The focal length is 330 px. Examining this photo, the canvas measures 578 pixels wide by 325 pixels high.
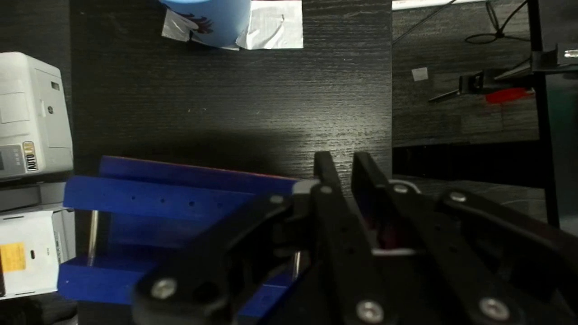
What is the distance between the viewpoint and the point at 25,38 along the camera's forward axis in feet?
4.058

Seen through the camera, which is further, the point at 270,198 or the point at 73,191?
the point at 73,191

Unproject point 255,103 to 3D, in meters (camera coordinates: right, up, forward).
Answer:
(-0.036, 0.062, 0.341)

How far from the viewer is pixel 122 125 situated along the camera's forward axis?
33.2 cm

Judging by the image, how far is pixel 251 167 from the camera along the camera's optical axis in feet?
1.108

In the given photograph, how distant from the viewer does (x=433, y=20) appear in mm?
1360

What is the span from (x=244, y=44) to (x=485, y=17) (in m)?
1.416

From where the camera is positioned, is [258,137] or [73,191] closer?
[73,191]

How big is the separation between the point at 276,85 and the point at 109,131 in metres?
0.174

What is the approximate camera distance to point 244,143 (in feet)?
1.108

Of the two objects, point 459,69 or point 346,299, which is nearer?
point 346,299

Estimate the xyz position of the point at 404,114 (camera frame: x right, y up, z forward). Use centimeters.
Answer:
(46.1, 19.8, 133.9)

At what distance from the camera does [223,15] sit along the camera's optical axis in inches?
10.30

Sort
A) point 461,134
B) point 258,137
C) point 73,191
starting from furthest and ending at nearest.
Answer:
1. point 461,134
2. point 258,137
3. point 73,191

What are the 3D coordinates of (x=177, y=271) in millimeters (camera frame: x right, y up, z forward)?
(-29, -28, 86)

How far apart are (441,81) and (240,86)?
1.233 m

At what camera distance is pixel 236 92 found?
34.1cm

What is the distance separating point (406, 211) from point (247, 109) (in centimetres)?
25.6

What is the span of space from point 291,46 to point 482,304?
12.61 inches

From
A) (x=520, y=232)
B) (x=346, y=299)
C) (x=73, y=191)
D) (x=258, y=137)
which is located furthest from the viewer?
(x=258, y=137)

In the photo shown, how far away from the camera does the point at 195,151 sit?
0.335m

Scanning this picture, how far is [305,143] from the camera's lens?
0.340m
